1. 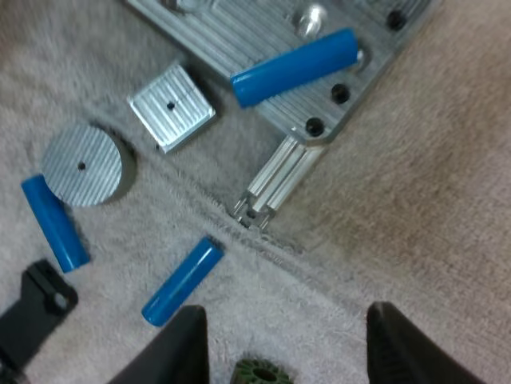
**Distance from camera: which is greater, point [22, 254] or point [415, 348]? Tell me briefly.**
Point [22, 254] is the more distant one.

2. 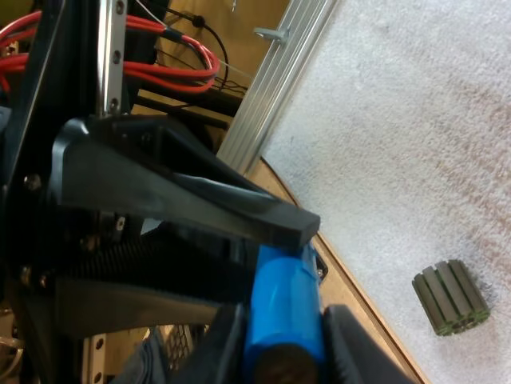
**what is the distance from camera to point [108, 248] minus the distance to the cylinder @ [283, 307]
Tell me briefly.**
Estimated 7.5cm.

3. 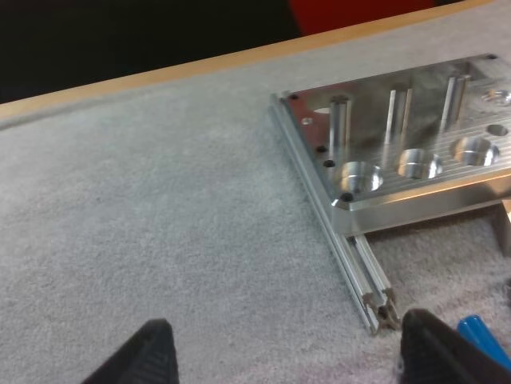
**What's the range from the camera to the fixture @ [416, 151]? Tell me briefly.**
I'd estimate 42.8cm.

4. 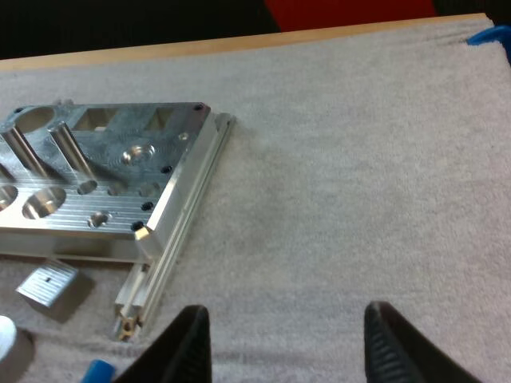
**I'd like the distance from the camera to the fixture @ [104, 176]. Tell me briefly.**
Somewhere near 44.7cm.

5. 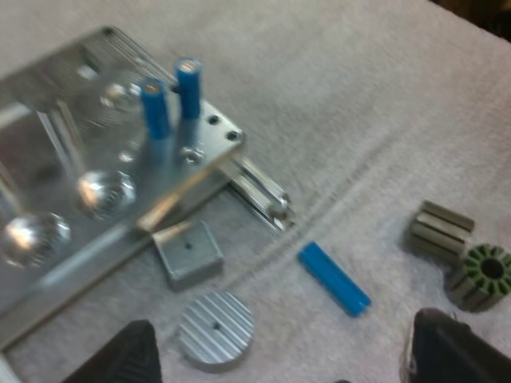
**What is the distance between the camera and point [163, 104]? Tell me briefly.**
34.7cm.

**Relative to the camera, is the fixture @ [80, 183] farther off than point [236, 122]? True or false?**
false

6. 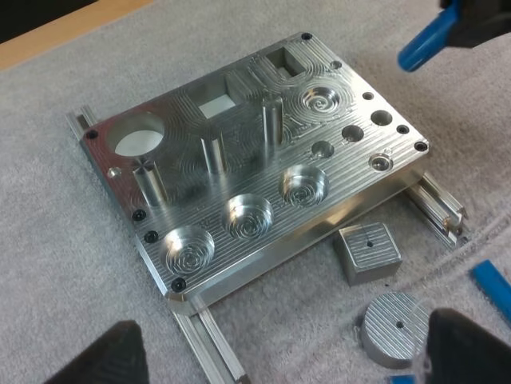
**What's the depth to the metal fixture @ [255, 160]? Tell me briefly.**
About 39.9cm.

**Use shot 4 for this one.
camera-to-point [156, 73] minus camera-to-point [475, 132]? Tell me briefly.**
It's 20.7cm deeper.

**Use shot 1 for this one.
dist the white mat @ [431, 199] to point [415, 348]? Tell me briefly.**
Looks like 25.3cm.

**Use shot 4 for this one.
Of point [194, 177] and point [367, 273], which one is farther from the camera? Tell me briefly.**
Point [194, 177] is more distant.

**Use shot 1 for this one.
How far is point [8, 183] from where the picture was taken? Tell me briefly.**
I'd say 33.0cm.

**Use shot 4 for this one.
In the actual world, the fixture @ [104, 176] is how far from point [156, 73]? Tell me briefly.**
About 29.1cm, straight-line.

